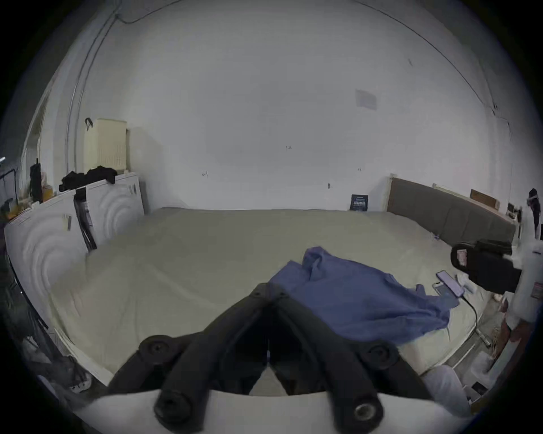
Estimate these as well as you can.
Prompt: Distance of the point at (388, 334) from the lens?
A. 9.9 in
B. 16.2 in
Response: A. 9.9 in

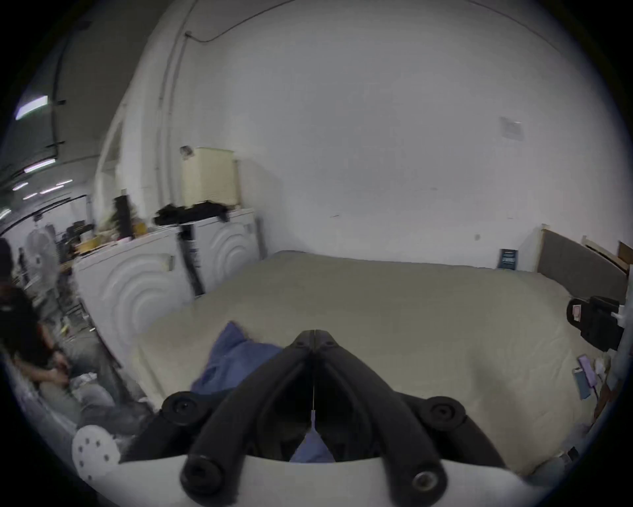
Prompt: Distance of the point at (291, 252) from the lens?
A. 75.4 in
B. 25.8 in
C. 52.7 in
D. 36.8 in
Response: C. 52.7 in

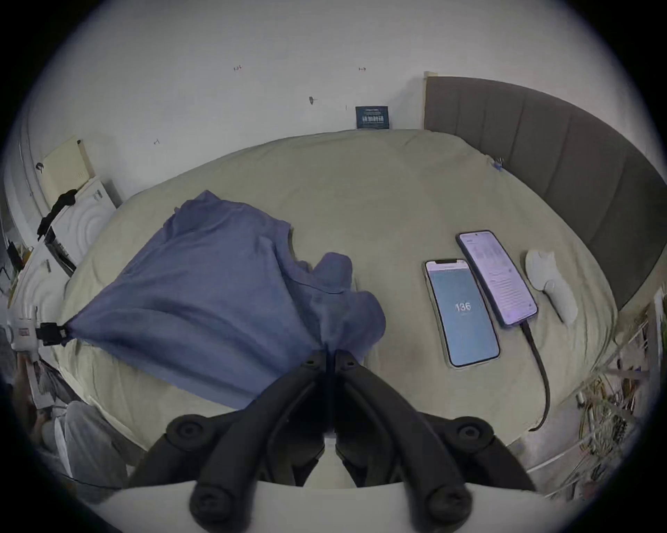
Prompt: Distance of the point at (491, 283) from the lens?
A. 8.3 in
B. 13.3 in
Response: A. 8.3 in

